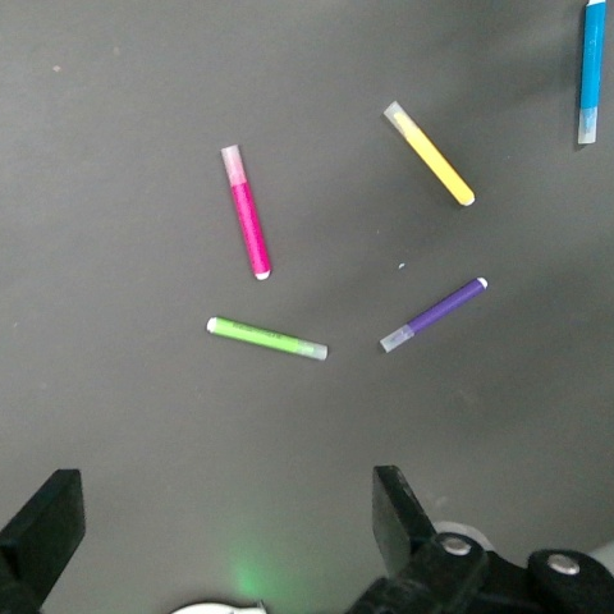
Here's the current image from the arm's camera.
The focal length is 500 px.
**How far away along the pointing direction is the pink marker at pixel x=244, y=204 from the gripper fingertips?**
33.5 cm

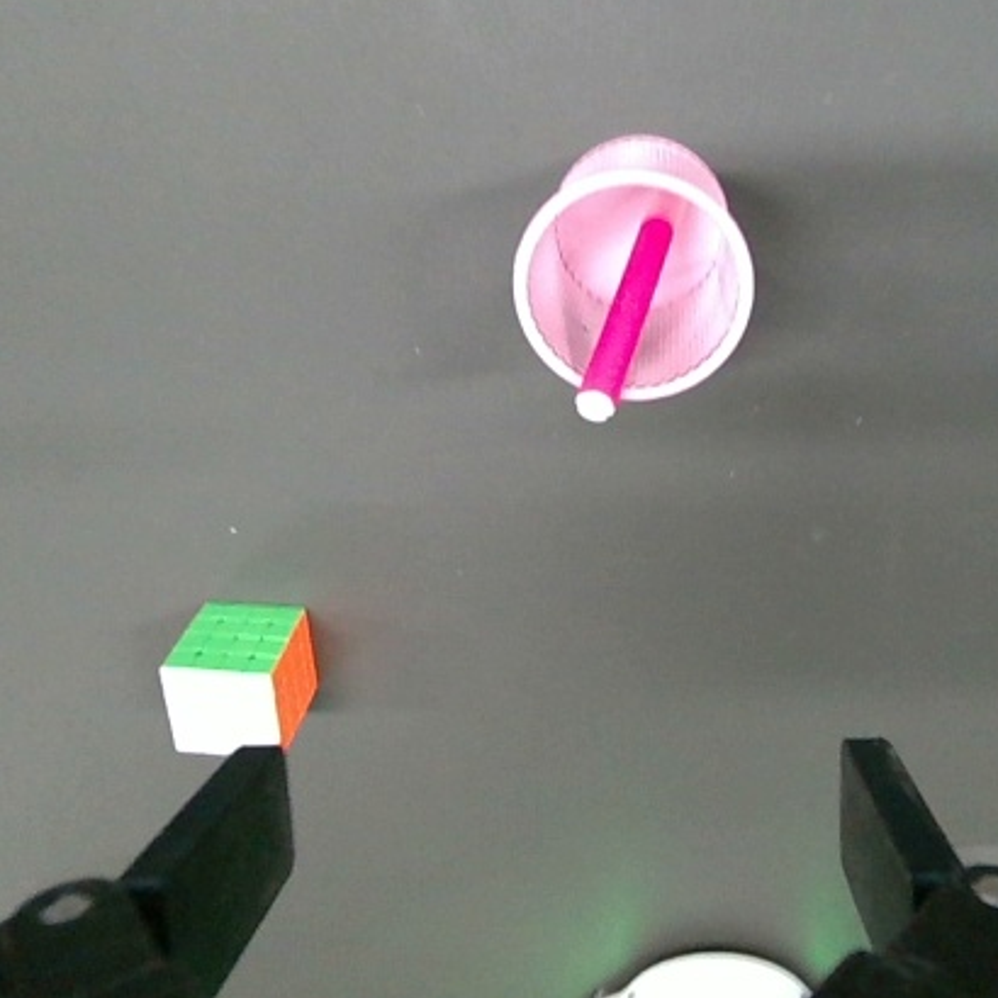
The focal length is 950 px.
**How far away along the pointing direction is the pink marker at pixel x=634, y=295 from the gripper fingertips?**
22.6 cm

